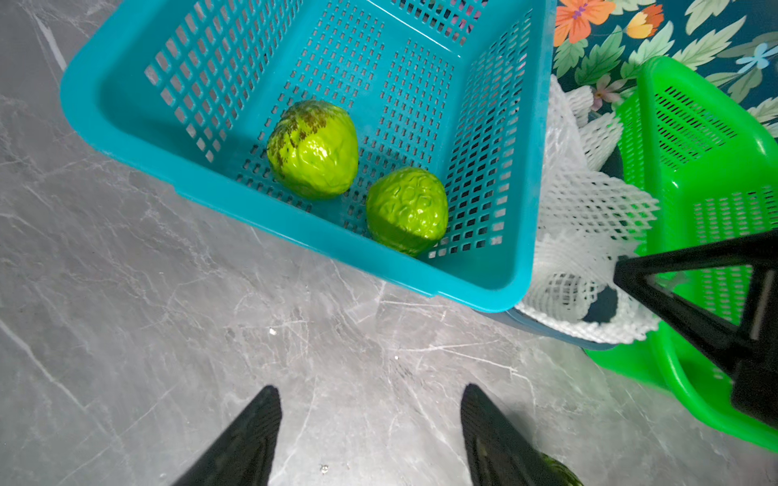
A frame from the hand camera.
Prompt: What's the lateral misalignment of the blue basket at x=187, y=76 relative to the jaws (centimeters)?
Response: It comes to 13.1 centimeters left.

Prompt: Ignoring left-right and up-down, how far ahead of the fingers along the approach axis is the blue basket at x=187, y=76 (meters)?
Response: 0.157 meters forward.

